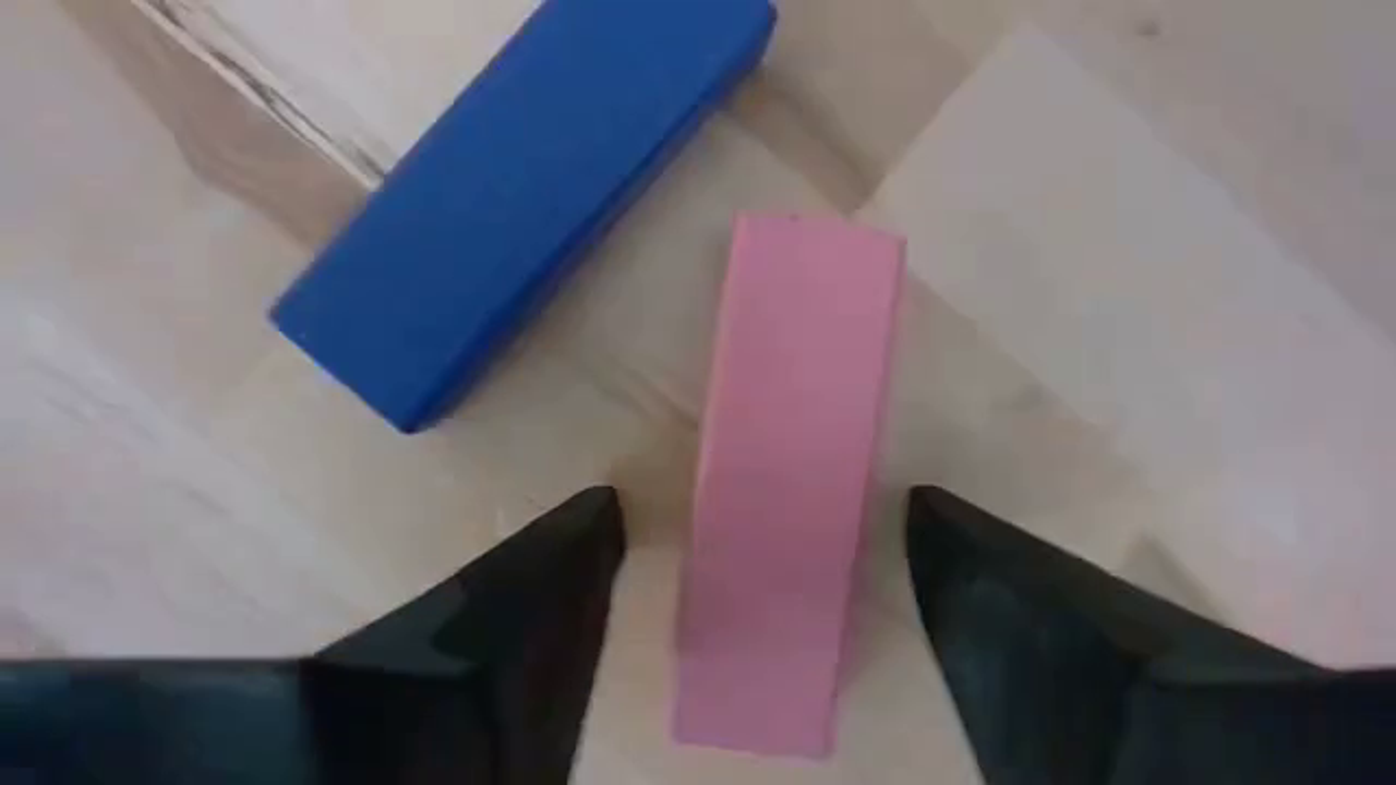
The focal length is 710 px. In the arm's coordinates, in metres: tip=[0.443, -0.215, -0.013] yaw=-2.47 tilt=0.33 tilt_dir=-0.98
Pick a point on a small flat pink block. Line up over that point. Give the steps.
Small flat pink block: at (788, 472)
Spot straight below the gripper: (767, 521)
Error right in the image ≈ 0.000 m
Error up in the image ≈ 0.010 m
Image right, in the arm's axes = (cos(yaw), sin(yaw)) = (cos(-2.47), sin(-2.47)) = (-0.783, -0.622)
Image up, in the arm's axes = (-sin(yaw), cos(yaw)) = (0.622, -0.783)
Move = error right × image right + error up × image up = 0.000 × (-0.783, -0.622) + 0.010 × (0.622, -0.783) = (0.006, -0.008) m
Target = tip + move = (0.443, -0.215) + (0.006, -0.008) = (0.449, -0.223) m
Distance to move = √(0.006² + (-0.008)²) = 0.010 m
Lined up to begin with (within 0.02 m)? 0.010 < 0.02, so yes
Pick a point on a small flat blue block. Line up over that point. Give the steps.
Small flat blue block: at (524, 197)
Spot straight below the gripper: (767, 521)
Error right in the image ≈ -0.032 m
Error up in the image ≈ 0.045 m
Image right, in the arm's axes = (cos(yaw), sin(yaw)) = (cos(-2.47), sin(-2.47)) = (-0.783, -0.622)
Image up, in the arm's axes = (-sin(yaw), cos(yaw)) = (0.622, -0.783)
Move = error right × image right + error up × image up = -0.032 × (-0.783, -0.622) + 0.045 × (0.622, -0.783) = (0.053, -0.015) m
Target = tip + move = (0.443, -0.215) + (0.053, -0.015) = (0.496, -0.230) m
Distance to move = √(0.053² + (-0.015)²) = 0.055 m
Lined up to begin with (within 0.02 m)? 0.055 ≥ 0.02, so no
